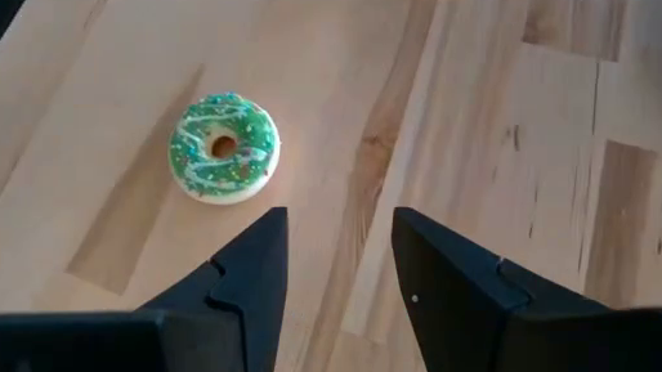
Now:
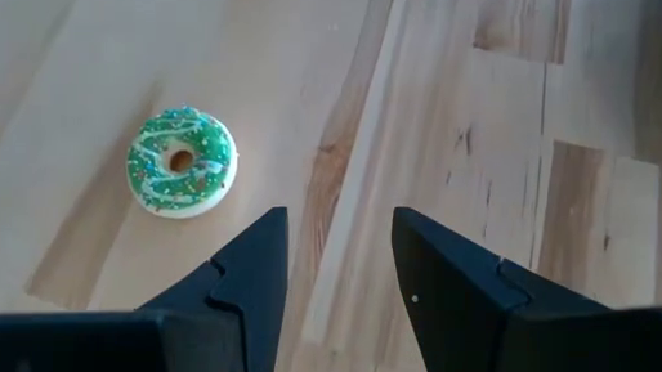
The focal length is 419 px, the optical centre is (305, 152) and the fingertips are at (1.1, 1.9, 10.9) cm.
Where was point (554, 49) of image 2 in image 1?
[608, 45]
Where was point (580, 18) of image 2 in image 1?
[637, 12]
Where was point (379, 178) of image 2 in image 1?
[423, 171]
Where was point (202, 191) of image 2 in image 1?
[246, 178]
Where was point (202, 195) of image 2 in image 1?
[246, 182]
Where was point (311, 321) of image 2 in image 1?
[351, 311]
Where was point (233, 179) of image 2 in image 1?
[276, 167]
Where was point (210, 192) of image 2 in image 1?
[253, 179]
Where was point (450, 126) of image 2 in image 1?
[497, 122]
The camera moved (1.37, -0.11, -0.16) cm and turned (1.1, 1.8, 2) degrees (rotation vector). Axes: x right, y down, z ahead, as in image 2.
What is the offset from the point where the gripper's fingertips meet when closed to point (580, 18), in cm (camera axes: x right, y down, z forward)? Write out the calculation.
Same point in image 1: (637, 12)
Lens distortion: small, but the point shifts too little to triangulate reliably
Estimated depth ≈ 20.5 cm
Right of the camera ≈ 13.6 cm
Down from the camera ≈ -6.7 cm
Offset = (right, down, depth) - fingertips = (13.6, -6.7, 20.5) - (1.1, 1.9, 10.9) = (12.5, -8.6, 9.6) cm
Between the fingers? no
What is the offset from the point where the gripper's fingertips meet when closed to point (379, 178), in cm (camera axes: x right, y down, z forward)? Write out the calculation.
Same point in image 1: (423, 171)
Lens distortion: small
Without the rotation = (423, 171) rotated by (-1.1, -1.8, -2) degrees = (410, 175)
Disparity in x = 410 - 379 = 31 px
Pixels from centre = 410 - 305 = 105 px
Depth = (focal length * move right - pixels from centre * move ahead) / disparity = (419 * 1.37 - 105 * (-0.16)) / 31 = (574.03 - (-16.8)) / 31 = 590.83 / 31 = 19.1 cm
Right of the camera = (x - centre x) * depth / focal length = (379 - 305) * 19.1 / 419 = 3.4 cm
Down from the camera = (y - centre y) * depth / focal length = (178 - 152) * 19.1 / 419 = 1.2 cm
Offset = (right, down, depth) - fingertips = (3.4, 1.2, 19.1) - (1.1, 1.9, 10.9) = (2.3, -0.7, 8.2) cm
Between the fingers? no
